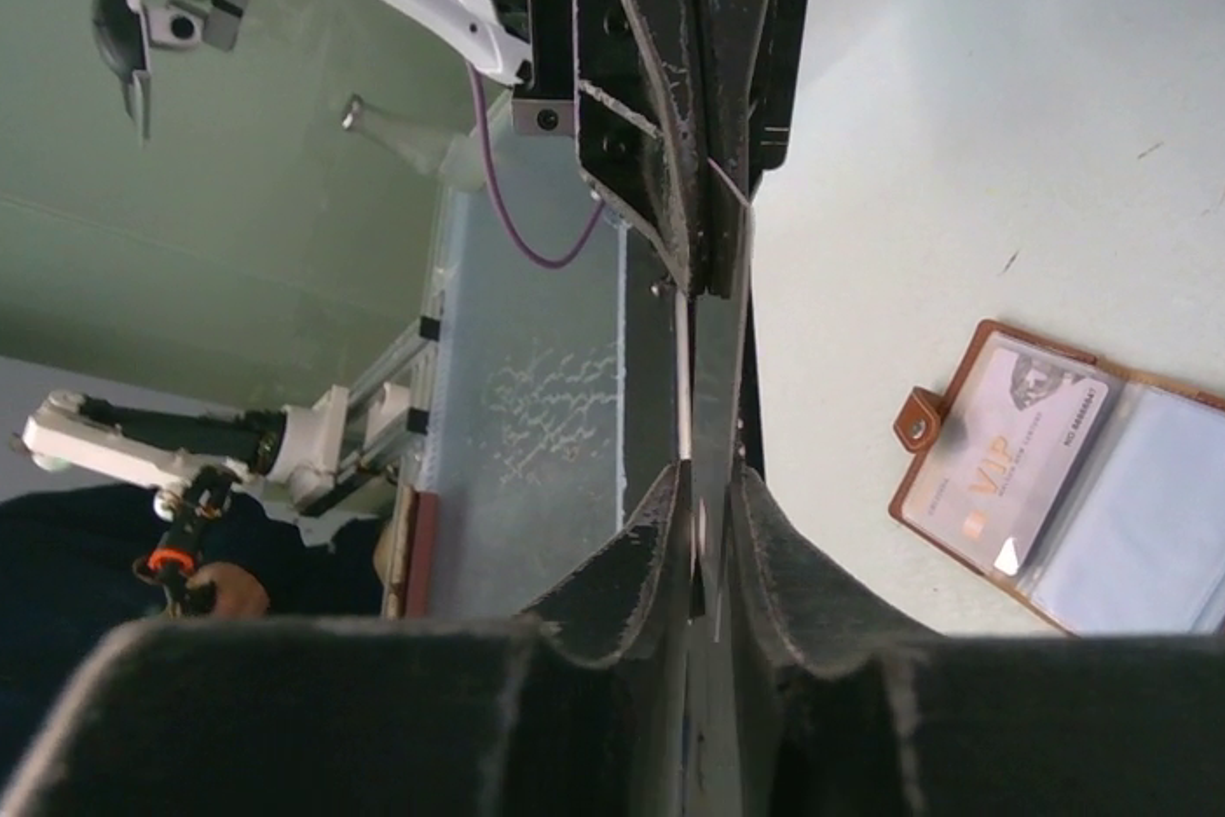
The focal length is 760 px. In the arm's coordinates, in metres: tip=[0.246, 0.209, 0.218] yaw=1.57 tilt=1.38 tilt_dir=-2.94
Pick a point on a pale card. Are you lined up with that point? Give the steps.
Pale card: at (1032, 398)
Spot straight below the gripper: (1103, 589)
Offset right in the picture ≈ -0.013 m
Offset up in the picture ≈ 0.080 m
Picture right, in the arm's axes = (cos(yaw), sin(yaw)) = (cos(1.57), sin(1.57)) = (0.001, 1.000)
Picture up, in the arm's axes = (-sin(yaw), cos(yaw)) = (-1.000, 0.001)
Move = offset right * picture right + offset up * picture up = -0.013 * (0.001, 1.000) + 0.080 * (-1.000, 0.001) = (-0.080, -0.013) m
New position = tip + move = (0.246, 0.209) + (-0.080, -0.013) = (0.166, 0.196) m
Length of the move = sqrt((-0.080)^2 + (-0.013)^2) = 0.081 m
Lined up (within 0.02 m)? 0.081 >= 0.02, so no
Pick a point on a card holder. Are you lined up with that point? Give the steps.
Card holder: at (1143, 503)
Spot straight below the gripper: (1103, 589)
Offset right in the picture ≈ 0.020 m
Offset up in the picture ≈ 0.028 m
Picture right, in the arm's axes = (cos(yaw), sin(yaw)) = (cos(1.57), sin(1.57)) = (0.001, 1.000)
Picture up, in the arm's axes = (-sin(yaw), cos(yaw)) = (-1.000, 0.001)
Move = offset right * picture right + offset up * picture up = 0.020 * (0.001, 1.000) + 0.028 * (-1.000, 0.001) = (-0.028, 0.020) m
New position = tip + move = (0.246, 0.209) + (-0.028, 0.020) = (0.218, 0.229) m
Length of the move = sqrt((-0.028)^2 + 0.020^2) = 0.034 m
Lined up (within 0.02 m)? 0.034 >= 0.02, so no
